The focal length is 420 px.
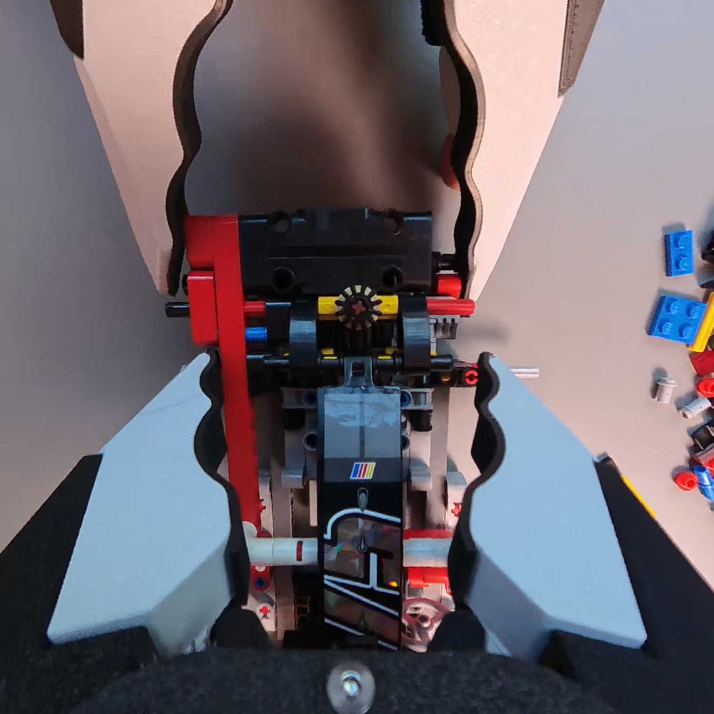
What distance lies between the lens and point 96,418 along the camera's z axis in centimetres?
18.4

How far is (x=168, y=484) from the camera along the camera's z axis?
0.079m

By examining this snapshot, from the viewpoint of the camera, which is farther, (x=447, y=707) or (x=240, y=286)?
(x=240, y=286)

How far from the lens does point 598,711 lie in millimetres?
45

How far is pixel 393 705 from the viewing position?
45 millimetres

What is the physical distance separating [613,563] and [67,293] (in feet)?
0.676

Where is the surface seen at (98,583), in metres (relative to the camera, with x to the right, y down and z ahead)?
(-0.039, 0.035, 0.061)

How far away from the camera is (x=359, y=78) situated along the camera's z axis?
16.6 cm

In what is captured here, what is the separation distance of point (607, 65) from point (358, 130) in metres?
0.092

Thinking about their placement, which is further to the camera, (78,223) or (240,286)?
(78,223)

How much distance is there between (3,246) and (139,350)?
6.8 centimetres

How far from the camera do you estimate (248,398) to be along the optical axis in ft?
0.440

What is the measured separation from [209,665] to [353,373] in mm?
86

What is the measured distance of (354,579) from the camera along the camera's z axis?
11.4cm

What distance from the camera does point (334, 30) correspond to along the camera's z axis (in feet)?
0.540

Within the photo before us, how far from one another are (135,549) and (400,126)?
0.536 ft

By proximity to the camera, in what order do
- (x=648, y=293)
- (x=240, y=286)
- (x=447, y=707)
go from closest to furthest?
(x=447, y=707)
(x=240, y=286)
(x=648, y=293)

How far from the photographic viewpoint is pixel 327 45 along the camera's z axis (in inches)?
6.51

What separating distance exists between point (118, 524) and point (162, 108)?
0.091m

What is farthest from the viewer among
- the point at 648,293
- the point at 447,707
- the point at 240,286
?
the point at 648,293

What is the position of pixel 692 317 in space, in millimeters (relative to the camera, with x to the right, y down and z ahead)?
(130, -14, 166)

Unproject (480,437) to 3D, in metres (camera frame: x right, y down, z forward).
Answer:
(0.031, 0.021, 0.106)
